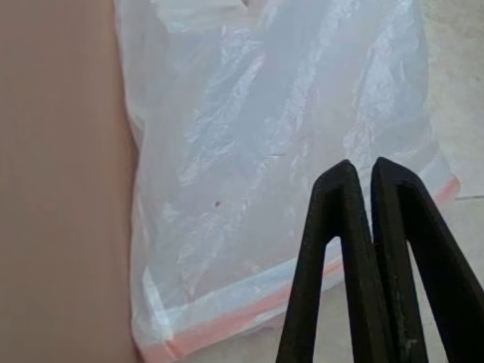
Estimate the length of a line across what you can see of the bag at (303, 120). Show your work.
True size ≈ 26.8 cm
Edge pixels: (133, 130), (425, 114)
Apparent size = sqrt((425 - 133)^2 + (130 - 114)^2) = 292 px
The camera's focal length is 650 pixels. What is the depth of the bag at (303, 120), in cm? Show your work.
Distance = focal length * true size / apparent size = 650 * 26.8 / 292 = 59.7 cm
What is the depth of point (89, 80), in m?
0.521
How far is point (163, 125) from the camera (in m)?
0.574
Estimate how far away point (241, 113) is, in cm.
57.9
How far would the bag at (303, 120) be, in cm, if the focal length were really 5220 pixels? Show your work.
Distance = focal length * true size / apparent size = 5220 * 26.8 / 292 = 479.1 cm
